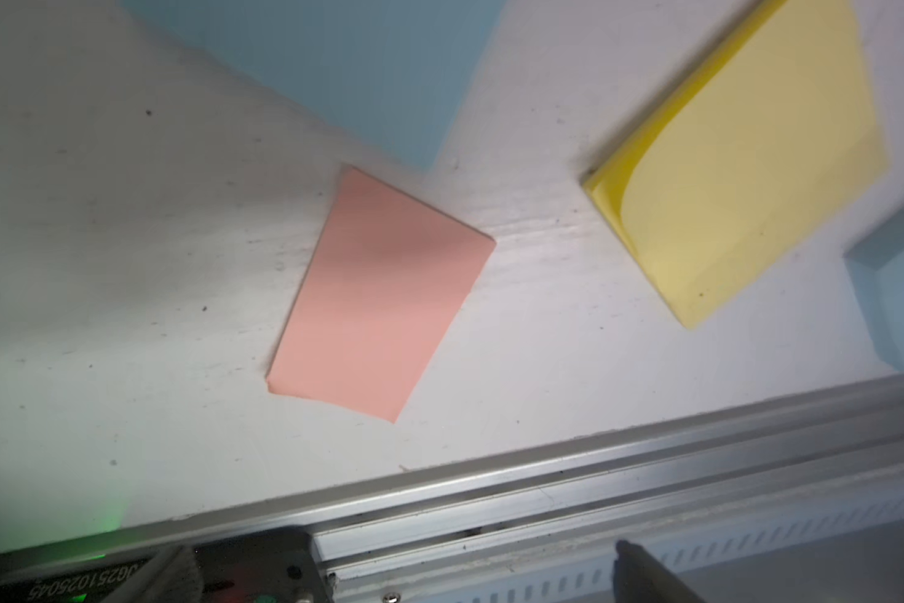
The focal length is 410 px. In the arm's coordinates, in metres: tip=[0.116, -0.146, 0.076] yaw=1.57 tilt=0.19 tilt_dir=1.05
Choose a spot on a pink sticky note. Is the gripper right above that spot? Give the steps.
Pink sticky note: at (398, 261)
Spot straight below the gripper: (384, 373)
Error right in the picture ≈ 0.006 m
Error up in the picture ≈ 0.041 m
Picture right, in the arm's axes = (cos(yaw), sin(yaw)) = (cos(1.57), sin(1.57)) = (0.001, 1.000)
Picture up, in the arm's axes = (-sin(yaw), cos(yaw)) = (-1.000, 0.001)
Move = error right · picture right + error up · picture up = 0.006 · (0.001, 1.000) + 0.041 · (-1.000, 0.001) = (-0.041, 0.006) m
Target = tip + move = (0.116, -0.146) + (-0.041, 0.006) = (0.075, -0.140) m
Distance to move = √((-0.041)² + 0.006²) = 0.041 m
Lined up (within 0.02 m)? 0.041 ≥ 0.02, so no
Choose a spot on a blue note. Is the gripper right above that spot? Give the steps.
Blue note: at (366, 42)
Spot straight below the gripper: (384, 373)
Error right in the picture ≈ -0.001 m
Error up in the picture ≈ 0.096 m
Picture right, in the arm's axes = (cos(yaw), sin(yaw)) = (cos(1.57), sin(1.57)) = (0.001, 1.000)
Picture up, in the arm's axes = (-sin(yaw), cos(yaw)) = (-1.000, 0.001)
Move = error right · picture right + error up · picture up = -0.001 · (0.001, 1.000) + 0.096 · (-1.000, 0.001) = (-0.096, -0.001) m
Target = tip + move = (0.116, -0.146) + (-0.096, -0.001) = (0.020, -0.147) m
Distance to move = √((-0.096)² + (-0.001)²) = 0.096 m
Lined up (within 0.02 m)? 0.096 ≥ 0.02, so no
